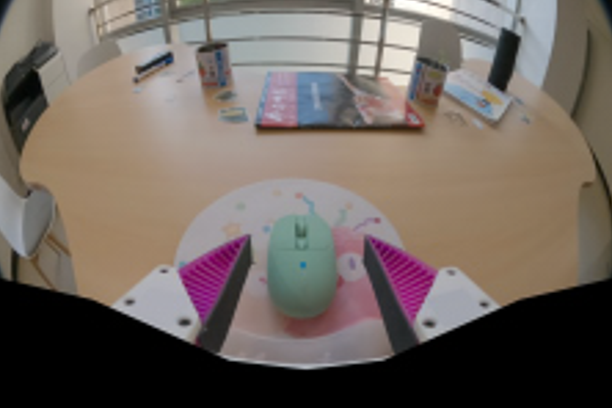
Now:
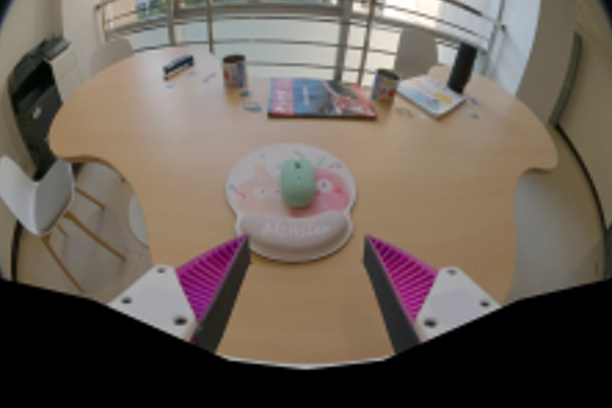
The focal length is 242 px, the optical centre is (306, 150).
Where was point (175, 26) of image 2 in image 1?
[170, 25]
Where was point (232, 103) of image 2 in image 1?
[210, 109]
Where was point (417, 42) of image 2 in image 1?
[440, 35]
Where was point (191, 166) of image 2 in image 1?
[133, 217]
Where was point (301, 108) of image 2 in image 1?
[309, 115]
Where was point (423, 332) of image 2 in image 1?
on the gripper
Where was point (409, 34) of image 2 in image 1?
[430, 26]
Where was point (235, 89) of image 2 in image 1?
[215, 90]
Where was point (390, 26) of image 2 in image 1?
[403, 18]
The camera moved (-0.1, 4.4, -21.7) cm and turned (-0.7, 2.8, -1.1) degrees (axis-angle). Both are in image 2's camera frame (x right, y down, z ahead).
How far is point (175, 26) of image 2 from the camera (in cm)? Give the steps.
Same point in image 1: (170, 25)
Lens distortion: too large to triangulate
Estimated depth ~ 172.1 cm
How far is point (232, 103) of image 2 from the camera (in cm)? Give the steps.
Same point in image 1: (210, 109)
Lens distortion: too large to triangulate
Estimated depth ~ 62.0 cm
